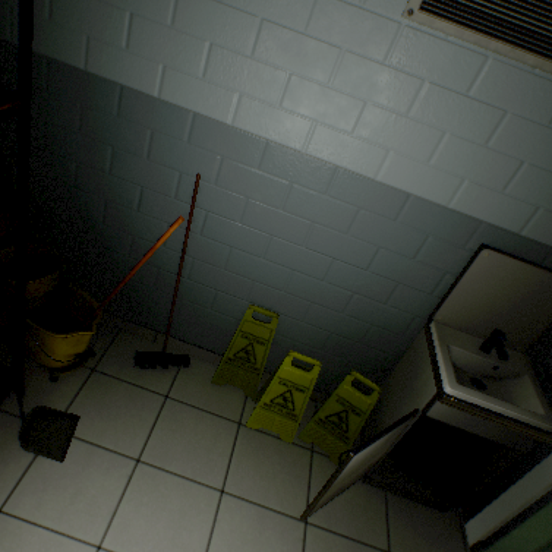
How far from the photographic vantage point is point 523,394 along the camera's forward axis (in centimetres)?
263

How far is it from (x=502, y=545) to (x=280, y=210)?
7.45ft

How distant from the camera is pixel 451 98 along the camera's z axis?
2.29 metres

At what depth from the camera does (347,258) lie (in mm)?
2765

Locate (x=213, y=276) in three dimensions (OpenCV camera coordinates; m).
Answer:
(-0.41, 0.01, 2.94)

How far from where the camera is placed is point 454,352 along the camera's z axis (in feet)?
8.84

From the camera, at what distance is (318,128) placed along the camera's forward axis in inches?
95.4

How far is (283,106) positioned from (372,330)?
1442 mm

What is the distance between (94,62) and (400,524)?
308 cm

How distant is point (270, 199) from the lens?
264 centimetres

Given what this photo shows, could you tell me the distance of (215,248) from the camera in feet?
9.31

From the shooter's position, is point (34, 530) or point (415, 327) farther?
point (415, 327)

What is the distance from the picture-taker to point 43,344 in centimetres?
255

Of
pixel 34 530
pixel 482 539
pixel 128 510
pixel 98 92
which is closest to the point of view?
pixel 34 530

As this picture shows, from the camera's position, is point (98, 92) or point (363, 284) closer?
point (98, 92)

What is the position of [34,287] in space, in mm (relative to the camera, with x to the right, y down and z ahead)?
(-1379, 72, 2550)

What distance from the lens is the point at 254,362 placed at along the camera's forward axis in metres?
3.08

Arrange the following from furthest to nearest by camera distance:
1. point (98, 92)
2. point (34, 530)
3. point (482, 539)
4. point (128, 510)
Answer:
point (482, 539)
point (98, 92)
point (128, 510)
point (34, 530)

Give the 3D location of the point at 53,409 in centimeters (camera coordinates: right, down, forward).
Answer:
(-127, 76, 250)

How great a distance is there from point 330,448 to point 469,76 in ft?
7.08

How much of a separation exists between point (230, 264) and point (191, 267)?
10.3 inches

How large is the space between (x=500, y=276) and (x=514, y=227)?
0.28 metres

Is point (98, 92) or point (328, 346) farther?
point (328, 346)
